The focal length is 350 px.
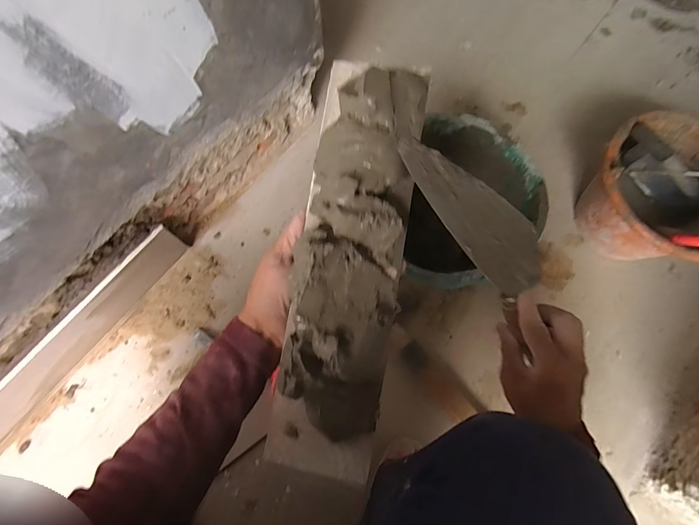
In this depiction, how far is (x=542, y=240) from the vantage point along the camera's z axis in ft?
2.19

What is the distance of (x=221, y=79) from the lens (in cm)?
46.6

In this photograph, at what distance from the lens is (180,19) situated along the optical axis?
1.222ft

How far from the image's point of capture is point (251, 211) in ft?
2.23

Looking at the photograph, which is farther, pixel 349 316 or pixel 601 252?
pixel 601 252

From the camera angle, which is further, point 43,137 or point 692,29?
point 692,29

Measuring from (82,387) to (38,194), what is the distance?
36.3cm

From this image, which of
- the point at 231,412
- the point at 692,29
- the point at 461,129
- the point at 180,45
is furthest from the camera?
the point at 692,29

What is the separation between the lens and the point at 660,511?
536mm

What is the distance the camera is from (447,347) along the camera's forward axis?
2.006 feet

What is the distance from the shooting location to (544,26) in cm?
79.9

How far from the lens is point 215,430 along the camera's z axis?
1.004 ft

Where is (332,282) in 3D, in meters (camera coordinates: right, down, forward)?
(-0.015, 0.017, 0.297)

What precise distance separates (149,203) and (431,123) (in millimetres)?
438

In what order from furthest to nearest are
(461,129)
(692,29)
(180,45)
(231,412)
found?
1. (692,29)
2. (461,129)
3. (180,45)
4. (231,412)

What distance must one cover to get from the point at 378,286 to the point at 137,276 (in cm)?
46.4

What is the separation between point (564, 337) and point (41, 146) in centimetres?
53.8

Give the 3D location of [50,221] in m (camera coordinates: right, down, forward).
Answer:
(-0.337, -0.046, 0.397)

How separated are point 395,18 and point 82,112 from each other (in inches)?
28.24

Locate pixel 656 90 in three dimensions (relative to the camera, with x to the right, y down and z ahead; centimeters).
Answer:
(64.9, -36.2, 74.4)

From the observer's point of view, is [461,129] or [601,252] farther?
[601,252]

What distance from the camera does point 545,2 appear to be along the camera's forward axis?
815 millimetres

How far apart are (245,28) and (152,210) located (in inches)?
11.56
